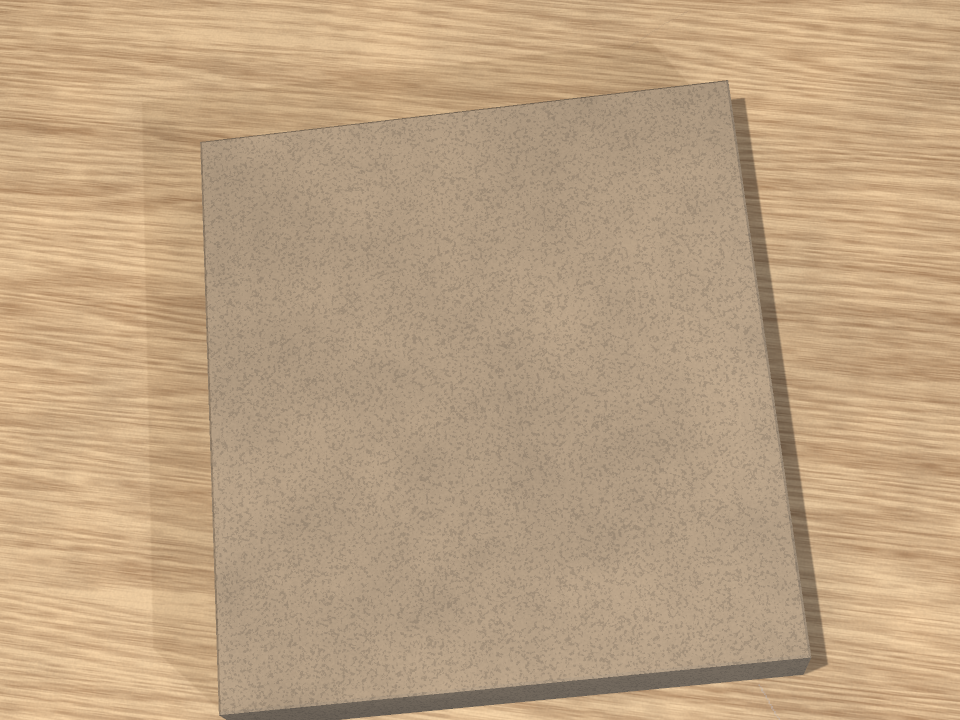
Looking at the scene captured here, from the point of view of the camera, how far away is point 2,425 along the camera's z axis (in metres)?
0.60

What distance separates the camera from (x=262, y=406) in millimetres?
564

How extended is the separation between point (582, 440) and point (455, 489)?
4.2 centimetres

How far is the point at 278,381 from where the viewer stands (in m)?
0.57

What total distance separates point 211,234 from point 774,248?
186 millimetres

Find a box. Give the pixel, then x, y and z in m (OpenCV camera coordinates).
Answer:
(492,411), at (0.004, 0.016, 0.557)

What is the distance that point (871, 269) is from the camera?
0.59 m

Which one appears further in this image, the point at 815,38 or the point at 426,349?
the point at 815,38

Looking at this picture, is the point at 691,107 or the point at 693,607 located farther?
the point at 691,107

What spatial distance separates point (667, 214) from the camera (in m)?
0.57

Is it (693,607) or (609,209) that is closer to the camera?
(693,607)

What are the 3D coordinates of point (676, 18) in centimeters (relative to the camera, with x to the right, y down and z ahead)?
(6.9, -12.0, 63.2)

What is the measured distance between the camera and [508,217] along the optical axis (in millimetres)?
578

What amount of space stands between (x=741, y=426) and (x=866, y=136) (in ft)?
0.41

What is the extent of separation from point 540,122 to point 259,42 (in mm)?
119

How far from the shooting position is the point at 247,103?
25.07 inches

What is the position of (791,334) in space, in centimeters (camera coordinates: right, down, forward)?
(10.2, -0.8, 59.0)

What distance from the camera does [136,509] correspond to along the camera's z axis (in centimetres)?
59.1
